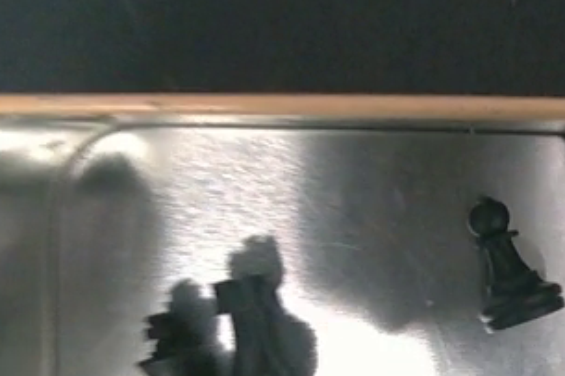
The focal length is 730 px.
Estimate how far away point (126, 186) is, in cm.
14.7
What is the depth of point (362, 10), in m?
0.144
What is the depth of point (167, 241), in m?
0.148
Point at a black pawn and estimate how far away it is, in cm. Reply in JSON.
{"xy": [515, 297], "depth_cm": 13.0}
